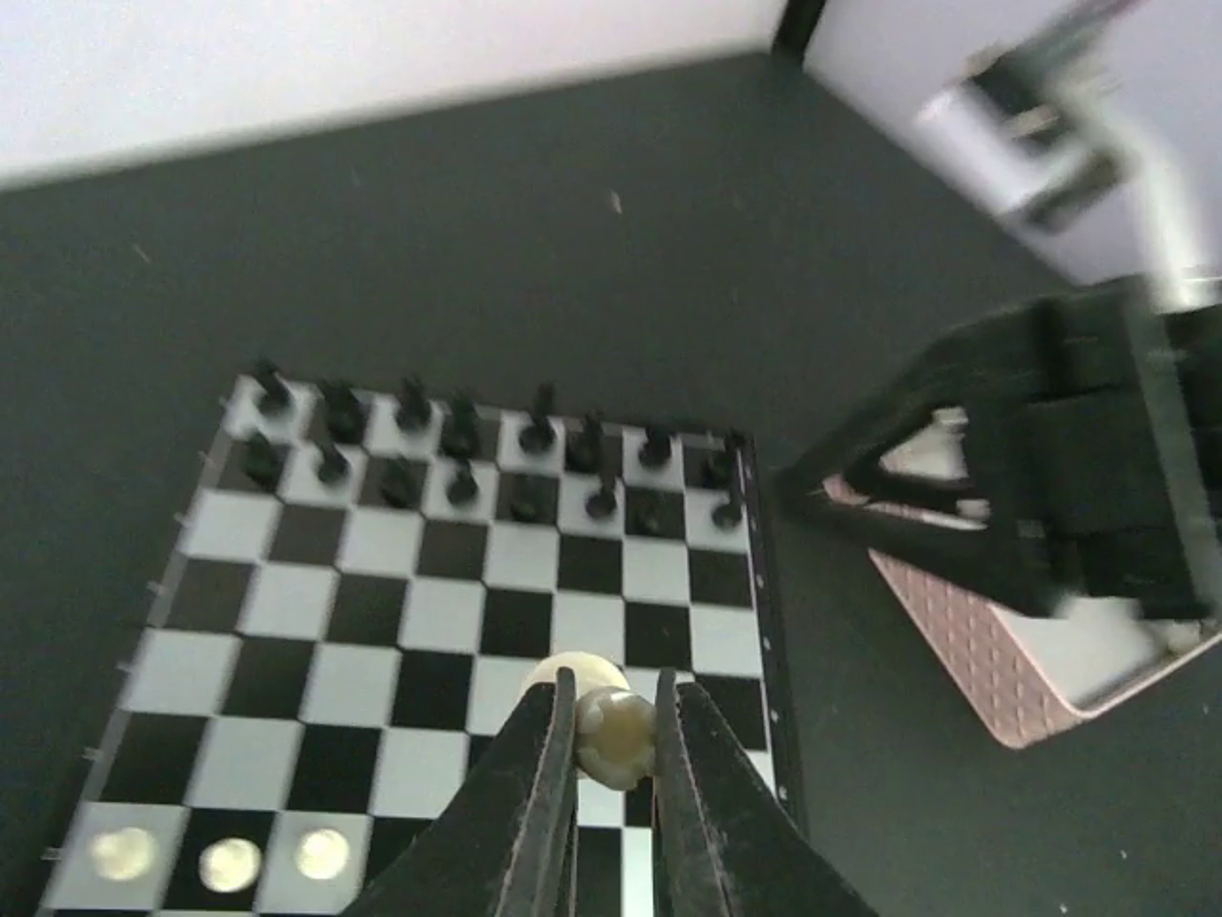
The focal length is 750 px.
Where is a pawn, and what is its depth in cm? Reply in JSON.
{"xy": [333, 463], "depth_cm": 33.9}
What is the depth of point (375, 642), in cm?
30.5
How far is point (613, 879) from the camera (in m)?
0.275
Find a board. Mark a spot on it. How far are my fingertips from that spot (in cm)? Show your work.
Where the fingertips would meet: pixel (618, 722), depth ≈ 9.6 cm
Board: pixel (340, 640), depth ≈ 30.3 cm
Ahead = object depth − fingertip depth = 30.3 − 9.6 = 20.7 cm
Right of the fingertips ≈ -11.2 cm
Down from the fingertips ≈ 3.9 cm
Total distance = √(ahead² + right² + down²) = √(20.7² + (-11.2)² + 3.9²) = 23.9 cm
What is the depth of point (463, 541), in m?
0.339
